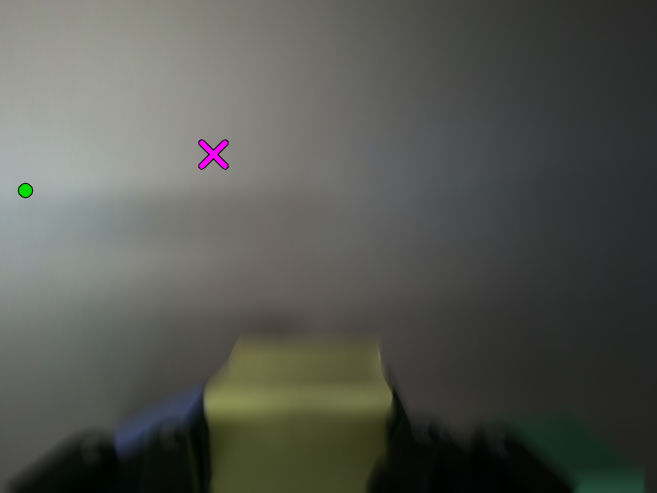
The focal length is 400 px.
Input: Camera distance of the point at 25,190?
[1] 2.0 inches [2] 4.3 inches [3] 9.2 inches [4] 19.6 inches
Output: 3
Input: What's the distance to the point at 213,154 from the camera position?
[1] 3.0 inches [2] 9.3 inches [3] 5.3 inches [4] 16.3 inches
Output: 2
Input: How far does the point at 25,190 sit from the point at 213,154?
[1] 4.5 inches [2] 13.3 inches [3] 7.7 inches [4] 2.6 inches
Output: 1
